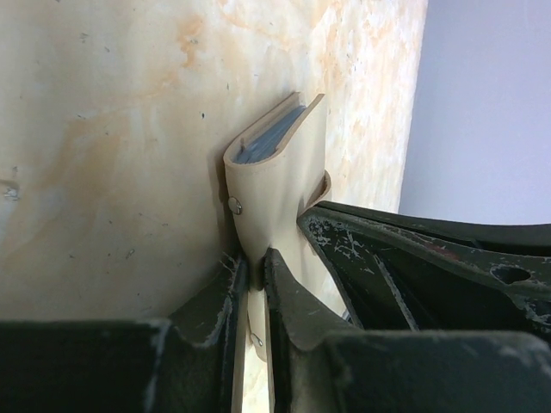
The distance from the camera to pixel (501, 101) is 56.0 centimetres.
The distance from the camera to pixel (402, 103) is 47.4 centimetres.
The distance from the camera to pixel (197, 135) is 11.6 centimetres.
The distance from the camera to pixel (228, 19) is 12.0 centimetres.
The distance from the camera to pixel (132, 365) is 3.2 centimetres.
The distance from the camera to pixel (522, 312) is 10.9 centimetres.
